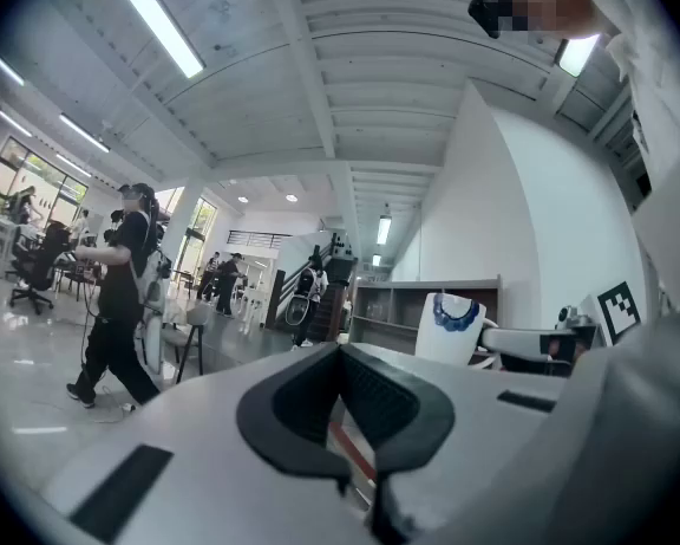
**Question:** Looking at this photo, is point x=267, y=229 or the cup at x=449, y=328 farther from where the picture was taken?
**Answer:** Point x=267, y=229 is farther.

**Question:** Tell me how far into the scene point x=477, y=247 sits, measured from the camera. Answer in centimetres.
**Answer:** That's 100.9 centimetres.

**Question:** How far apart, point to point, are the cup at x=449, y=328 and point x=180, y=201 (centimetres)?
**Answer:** They're about 349.8 centimetres apart.

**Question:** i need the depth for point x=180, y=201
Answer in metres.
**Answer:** Looks like 2.128 metres.

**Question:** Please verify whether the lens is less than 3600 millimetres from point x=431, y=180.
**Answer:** Yes

